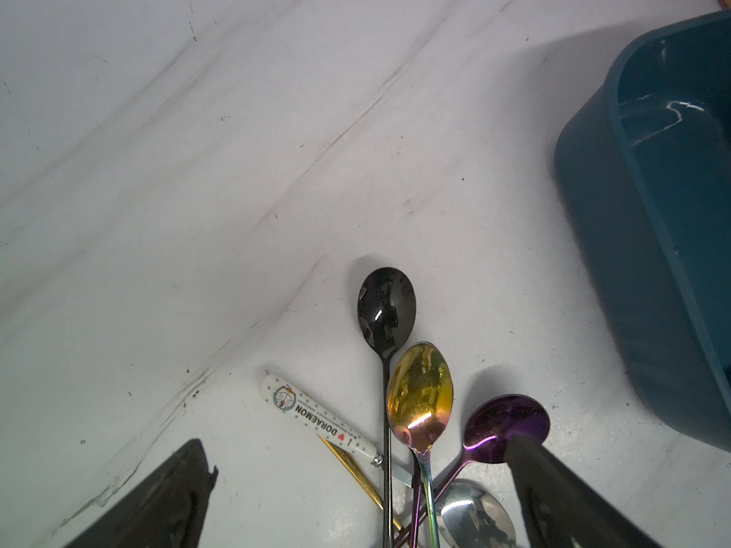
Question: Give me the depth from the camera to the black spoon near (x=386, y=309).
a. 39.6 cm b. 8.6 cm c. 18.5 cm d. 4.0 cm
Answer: c.

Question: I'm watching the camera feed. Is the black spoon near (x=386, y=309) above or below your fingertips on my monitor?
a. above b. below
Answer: a.

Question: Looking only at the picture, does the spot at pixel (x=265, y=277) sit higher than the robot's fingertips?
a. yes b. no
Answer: a.

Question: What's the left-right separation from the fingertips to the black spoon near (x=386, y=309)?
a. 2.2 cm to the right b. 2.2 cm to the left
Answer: a.

